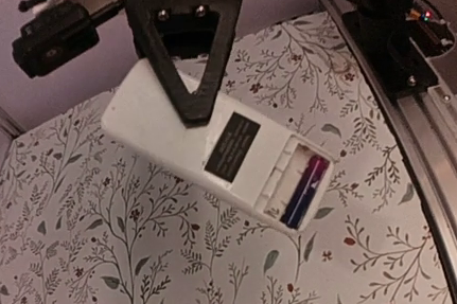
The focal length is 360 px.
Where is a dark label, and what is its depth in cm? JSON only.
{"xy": [232, 145], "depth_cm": 19.4}
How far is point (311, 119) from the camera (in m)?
0.422
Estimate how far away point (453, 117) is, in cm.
34.7
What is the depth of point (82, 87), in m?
0.698
